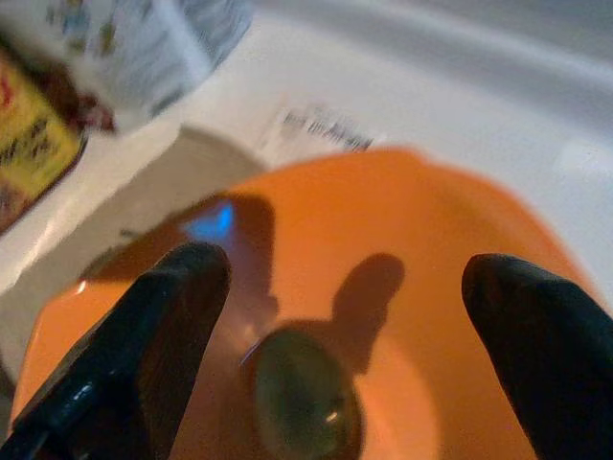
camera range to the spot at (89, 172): 243 mm
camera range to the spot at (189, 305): 75 mm
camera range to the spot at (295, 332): 182 mm
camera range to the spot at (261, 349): 182 mm
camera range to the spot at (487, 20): 211 mm
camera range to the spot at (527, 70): 218 mm
